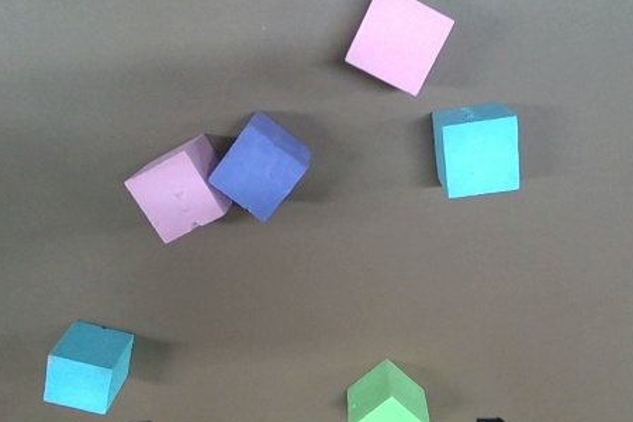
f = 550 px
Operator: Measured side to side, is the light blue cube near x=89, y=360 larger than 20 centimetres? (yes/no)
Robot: No
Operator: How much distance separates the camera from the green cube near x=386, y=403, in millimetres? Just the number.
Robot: 531
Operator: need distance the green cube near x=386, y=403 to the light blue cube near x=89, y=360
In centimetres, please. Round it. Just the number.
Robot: 29
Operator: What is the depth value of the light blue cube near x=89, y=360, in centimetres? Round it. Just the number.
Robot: 52
